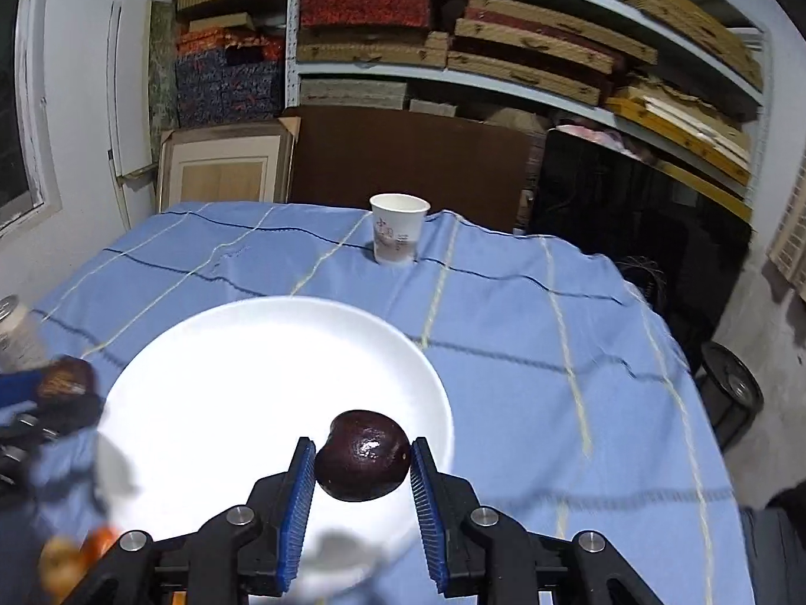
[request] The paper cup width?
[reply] 5.9 centimetres
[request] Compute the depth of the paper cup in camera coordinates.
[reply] 40.5 centimetres
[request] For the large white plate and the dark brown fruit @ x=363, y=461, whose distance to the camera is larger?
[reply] the large white plate
